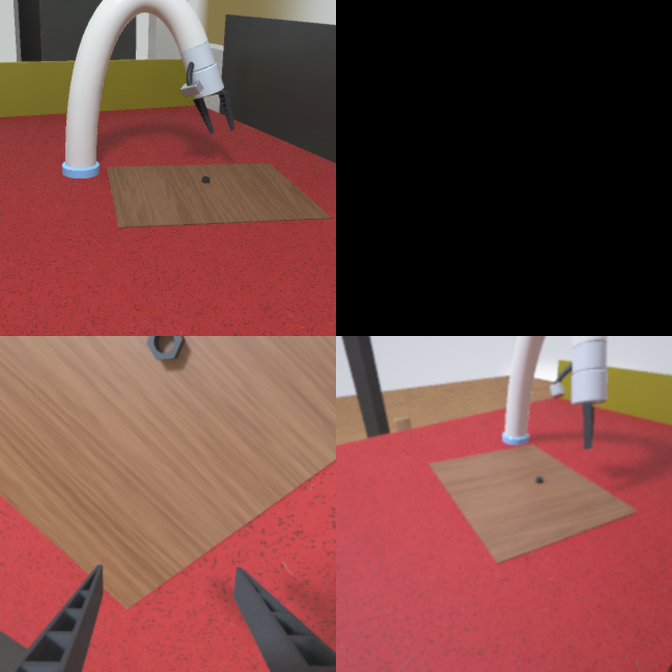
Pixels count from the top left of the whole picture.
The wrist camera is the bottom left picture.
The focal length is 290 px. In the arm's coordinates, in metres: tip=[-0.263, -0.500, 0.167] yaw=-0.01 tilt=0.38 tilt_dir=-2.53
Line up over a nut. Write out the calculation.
Nut: pixel (158, 351)
Where the gripper would land: (203, 496)
Gap right in the picture ≈ -0.035 m
Gap up in the picture ≈ 0.096 m
Picture right, in the arm's axes = (cos(yaw), sin(yaw)) = (cos(-0.01), sin(-0.01)) = (1.000, -0.010)
Picture up, in the arm's axes = (-sin(yaw), cos(yaw)) = (0.010, 1.000)
Move = gap right × picture right + gap up × picture up = -0.035 × (1.000, -0.010) + 0.096 × (0.010, 1.000) = (-0.034, 0.096) m
Target = tip + move = (-0.263, -0.500) + (-0.034, 0.096) = (-0.297, -0.404) m
Length of the move = √((-0.034)² + 0.096²) = 0.102 m
Lined up before the move (within 0.02 m)? 0.102 ≥ 0.02, so no
